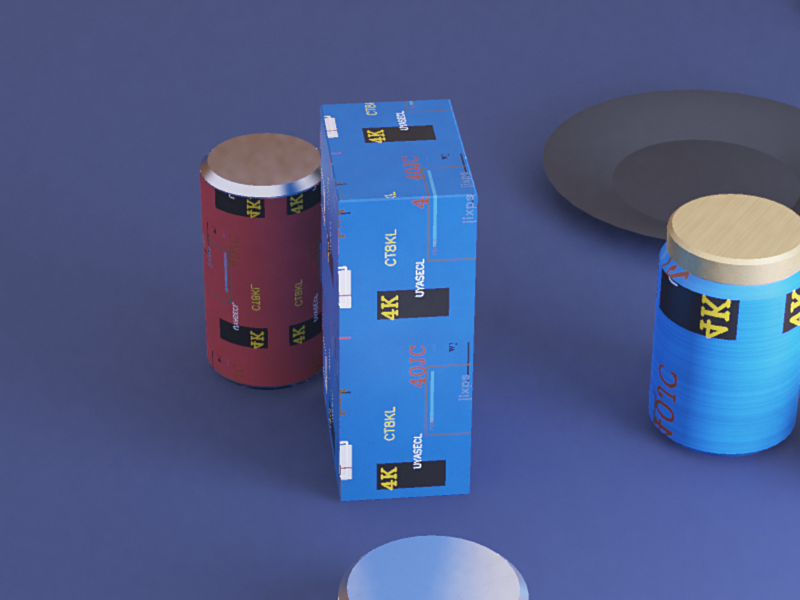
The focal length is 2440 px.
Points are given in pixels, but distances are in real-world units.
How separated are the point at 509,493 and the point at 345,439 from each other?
0.089m

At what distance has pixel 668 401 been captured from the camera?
4.044 feet

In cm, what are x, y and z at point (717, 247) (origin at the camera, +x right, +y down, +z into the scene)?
(15.4, -2.5, 118.6)

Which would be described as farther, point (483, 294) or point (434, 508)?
point (483, 294)

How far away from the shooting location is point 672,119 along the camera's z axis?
5.043ft

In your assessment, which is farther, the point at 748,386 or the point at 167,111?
the point at 167,111

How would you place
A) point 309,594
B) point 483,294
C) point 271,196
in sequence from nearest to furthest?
point 309,594 → point 271,196 → point 483,294

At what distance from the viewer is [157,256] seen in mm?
1407

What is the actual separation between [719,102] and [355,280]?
1.580ft

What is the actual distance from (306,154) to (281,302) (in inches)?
3.03

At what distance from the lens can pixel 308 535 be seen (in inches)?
46.39

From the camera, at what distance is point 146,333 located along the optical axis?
133.5 centimetres

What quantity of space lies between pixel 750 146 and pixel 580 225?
0.478 feet

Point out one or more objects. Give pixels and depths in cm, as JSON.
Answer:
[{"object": "jar", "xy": [727, 326], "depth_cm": 119.1}, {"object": "can", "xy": [263, 260], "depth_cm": 124.2}]

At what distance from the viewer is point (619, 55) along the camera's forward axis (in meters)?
1.641

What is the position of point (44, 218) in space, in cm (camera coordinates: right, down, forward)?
(-21.0, -4.8, 144.4)

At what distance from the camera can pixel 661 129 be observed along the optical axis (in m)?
1.531

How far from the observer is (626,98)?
1546 mm
